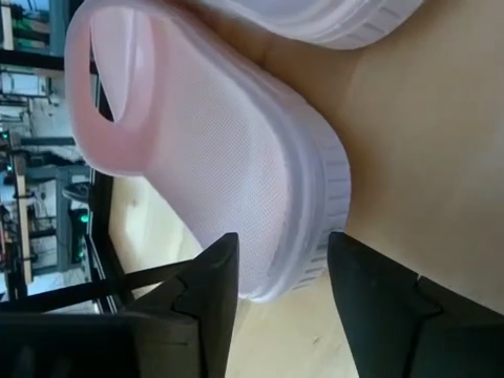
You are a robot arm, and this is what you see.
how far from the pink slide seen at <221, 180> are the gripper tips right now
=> 6.9 centimeters.
